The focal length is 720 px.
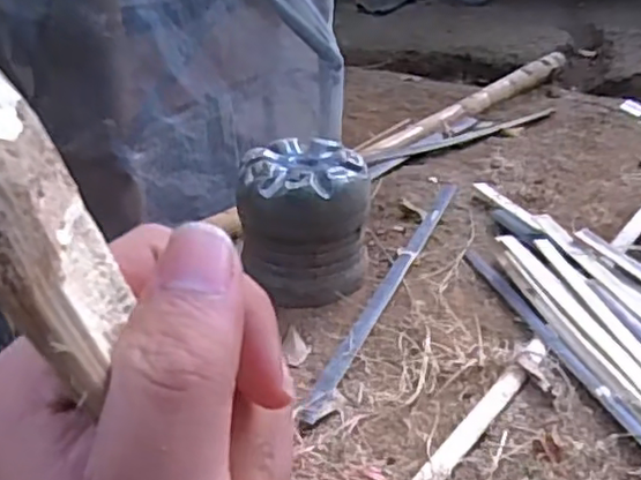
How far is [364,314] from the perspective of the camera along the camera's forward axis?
50.21 inches

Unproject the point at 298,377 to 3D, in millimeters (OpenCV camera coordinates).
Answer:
(-36, 223, 1175)

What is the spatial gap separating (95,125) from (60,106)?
0.308ft

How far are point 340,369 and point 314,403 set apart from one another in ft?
0.311

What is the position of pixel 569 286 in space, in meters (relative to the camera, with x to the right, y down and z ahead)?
(0.443, 0.083, 1.297)

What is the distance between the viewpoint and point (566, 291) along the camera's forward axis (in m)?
1.288

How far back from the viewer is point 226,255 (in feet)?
0.425

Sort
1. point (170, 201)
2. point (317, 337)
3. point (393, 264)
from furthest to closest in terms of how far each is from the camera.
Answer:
point (170, 201)
point (393, 264)
point (317, 337)

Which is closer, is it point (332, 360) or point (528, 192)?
point (332, 360)

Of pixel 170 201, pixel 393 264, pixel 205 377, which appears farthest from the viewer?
pixel 170 201

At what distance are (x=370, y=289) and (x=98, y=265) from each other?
1.230m

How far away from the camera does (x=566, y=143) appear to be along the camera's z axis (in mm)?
2035

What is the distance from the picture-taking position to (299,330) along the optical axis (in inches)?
49.73

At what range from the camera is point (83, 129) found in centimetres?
159.0

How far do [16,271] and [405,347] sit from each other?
3.688ft

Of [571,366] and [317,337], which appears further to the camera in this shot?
[317,337]

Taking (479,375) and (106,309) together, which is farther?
(479,375)

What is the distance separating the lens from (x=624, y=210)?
1.649 m

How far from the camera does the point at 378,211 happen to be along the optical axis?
1.646 metres

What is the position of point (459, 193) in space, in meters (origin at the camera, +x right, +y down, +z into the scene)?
(0.329, -0.112, 1.727)

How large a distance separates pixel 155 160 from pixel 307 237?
472 millimetres

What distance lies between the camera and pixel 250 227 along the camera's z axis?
1.277m

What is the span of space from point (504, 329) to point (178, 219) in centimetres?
75.4
